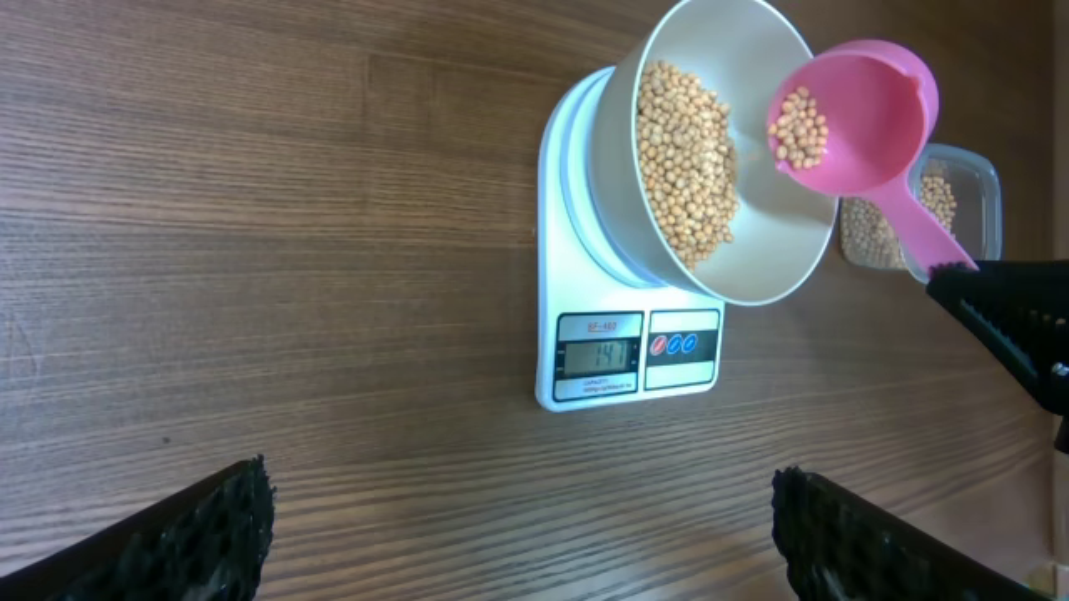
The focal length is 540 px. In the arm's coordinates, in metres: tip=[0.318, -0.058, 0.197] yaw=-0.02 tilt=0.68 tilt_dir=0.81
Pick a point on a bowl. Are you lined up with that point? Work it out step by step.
Bowl: pixel (729, 40)
Going straight down, the gripper lands at: (339, 375)
Gap right in the image ~ 0.202 m
Gap up in the image ~ 0.194 m
Image right, in the arm's axes = (cos(yaw), sin(yaw)) = (cos(-0.02), sin(-0.02)) = (1.000, -0.020)
Image up, in the arm's axes = (-sin(yaw), cos(yaw)) = (0.020, 1.000)
Move = gap right * image right + gap up * image up = 0.202 * (1.000, -0.020) + 0.194 * (0.020, 1.000) = (0.206, 0.190) m
Target = tip + move = (0.318, -0.058) + (0.206, 0.190) = (0.524, 0.132) m
Distance to move = sqrt(0.206**2 + 0.190**2) = 0.280 m
Lined up (within 0.02 m)? 0.280 >= 0.02, so no
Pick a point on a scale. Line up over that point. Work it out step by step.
Scale: pixel (628, 331)
Going straight down, the gripper lands at: (339, 375)
Gap right in the image ~ 0.176 m
Gap up in the image ~ 0.023 m
Image right, in the arm's axes = (cos(yaw), sin(yaw)) = (cos(-0.02), sin(-0.02)) = (1.000, -0.020)
Image up, in the arm's axes = (-sin(yaw), cos(yaw)) = (0.020, 1.000)
Move = gap right * image right + gap up * image up = 0.176 * (1.000, -0.020) + 0.023 * (0.020, 1.000) = (0.176, 0.019) m
Target = tip + move = (0.318, -0.058) + (0.176, 0.019) = (0.494, -0.039) m
Distance to move = sqrt(0.176**2 + 0.019**2) = 0.177 m
Already lined up (within 0.02 m)? 0.177 >= 0.02, so no
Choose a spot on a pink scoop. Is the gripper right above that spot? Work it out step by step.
Pink scoop: pixel (871, 82)
Going straight down, the gripper lands at: (339, 375)
Gap right in the image ~ 0.207 m
Gap up in the image ~ 0.140 m
Image right, in the arm's axes = (cos(yaw), sin(yaw)) = (cos(-0.02), sin(-0.02)) = (1.000, -0.020)
Image up, in the arm's axes = (-sin(yaw), cos(yaw)) = (0.020, 1.000)
Move = gap right * image right + gap up * image up = 0.207 * (1.000, -0.020) + 0.140 * (0.020, 1.000) = (0.210, 0.136) m
Target = tip + move = (0.318, -0.058) + (0.210, 0.136) = (0.528, 0.078) m
Distance to move = sqrt(0.210**2 + 0.136**2) = 0.250 m
Lined up (within 0.02 m)? 0.250 >= 0.02, so no
